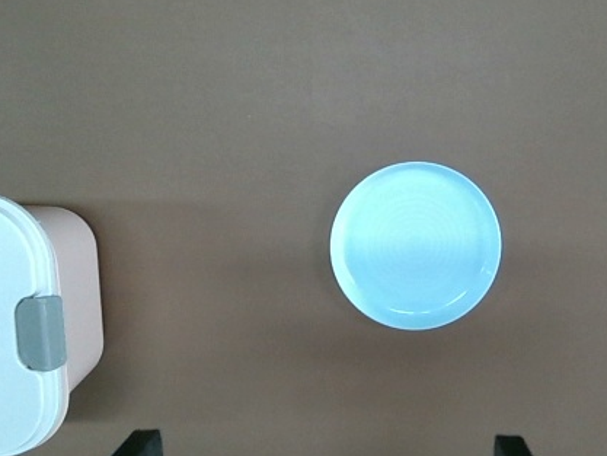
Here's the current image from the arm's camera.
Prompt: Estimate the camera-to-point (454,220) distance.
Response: 60.2 centimetres

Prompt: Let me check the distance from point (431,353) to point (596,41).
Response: 38.3 centimetres

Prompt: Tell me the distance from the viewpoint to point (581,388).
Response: 61.7 centimetres

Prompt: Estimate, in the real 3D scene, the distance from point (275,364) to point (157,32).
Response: 38.6 centimetres

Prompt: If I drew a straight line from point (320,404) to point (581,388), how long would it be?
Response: 30.6 centimetres

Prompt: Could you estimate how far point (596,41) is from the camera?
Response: 56.3 centimetres

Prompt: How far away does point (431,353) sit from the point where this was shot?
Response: 63.4 centimetres

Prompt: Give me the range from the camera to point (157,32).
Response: 61.9 centimetres

